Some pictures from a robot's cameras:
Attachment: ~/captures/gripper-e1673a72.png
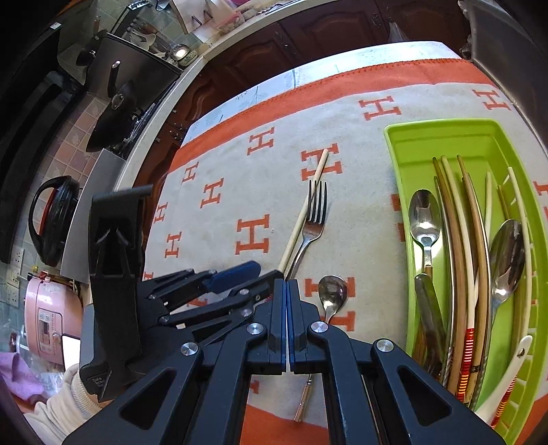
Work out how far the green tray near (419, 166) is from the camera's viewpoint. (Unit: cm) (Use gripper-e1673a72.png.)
15.9
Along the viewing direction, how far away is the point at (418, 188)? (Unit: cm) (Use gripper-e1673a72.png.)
15.5
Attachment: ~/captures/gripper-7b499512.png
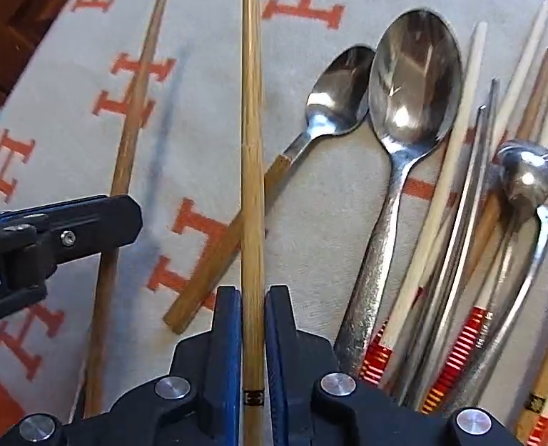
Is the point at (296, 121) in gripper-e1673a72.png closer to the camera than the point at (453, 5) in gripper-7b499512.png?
no
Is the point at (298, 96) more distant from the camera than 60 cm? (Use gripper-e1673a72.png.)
no
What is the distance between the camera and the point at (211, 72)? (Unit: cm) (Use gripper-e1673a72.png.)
66.0
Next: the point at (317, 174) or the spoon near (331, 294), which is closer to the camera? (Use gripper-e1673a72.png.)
spoon near (331, 294)
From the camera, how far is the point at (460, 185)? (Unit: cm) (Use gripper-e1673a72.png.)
13.3
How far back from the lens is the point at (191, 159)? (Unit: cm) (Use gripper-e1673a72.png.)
39.6
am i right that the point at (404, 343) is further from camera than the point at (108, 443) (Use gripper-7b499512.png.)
yes
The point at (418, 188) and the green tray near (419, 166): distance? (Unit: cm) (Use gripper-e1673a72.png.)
2.6
